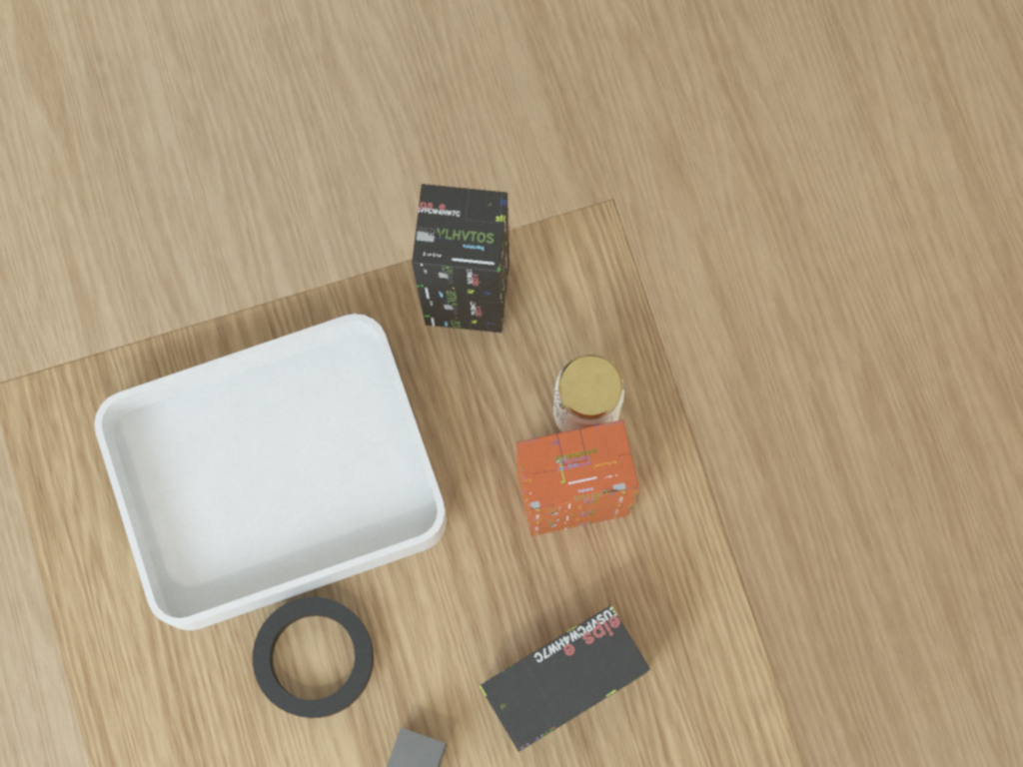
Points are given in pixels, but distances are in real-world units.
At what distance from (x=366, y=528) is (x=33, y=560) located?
3.042ft

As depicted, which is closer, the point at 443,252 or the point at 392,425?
the point at 443,252

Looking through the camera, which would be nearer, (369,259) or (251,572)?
(251,572)

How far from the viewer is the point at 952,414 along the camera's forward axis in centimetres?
247.0

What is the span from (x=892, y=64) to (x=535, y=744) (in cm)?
133.1

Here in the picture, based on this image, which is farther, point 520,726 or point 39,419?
point 39,419

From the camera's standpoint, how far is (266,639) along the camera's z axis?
5.333 feet

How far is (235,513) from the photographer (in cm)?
167.1

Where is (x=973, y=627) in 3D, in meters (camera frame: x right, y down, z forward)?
(0.612, 0.323, 2.409)

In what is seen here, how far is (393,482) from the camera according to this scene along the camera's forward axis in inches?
65.99

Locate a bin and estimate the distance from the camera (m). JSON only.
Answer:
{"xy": [270, 472], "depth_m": 1.679}

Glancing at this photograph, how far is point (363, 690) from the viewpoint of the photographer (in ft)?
5.352

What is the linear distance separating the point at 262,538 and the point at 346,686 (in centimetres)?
15.9

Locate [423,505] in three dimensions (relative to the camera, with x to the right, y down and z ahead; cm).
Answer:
(-8.1, 11.2, 167.1)

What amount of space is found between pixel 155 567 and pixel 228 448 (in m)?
0.127

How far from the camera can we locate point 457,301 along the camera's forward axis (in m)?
1.609

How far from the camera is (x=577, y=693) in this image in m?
1.559

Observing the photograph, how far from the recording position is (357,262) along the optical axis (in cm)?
252.2
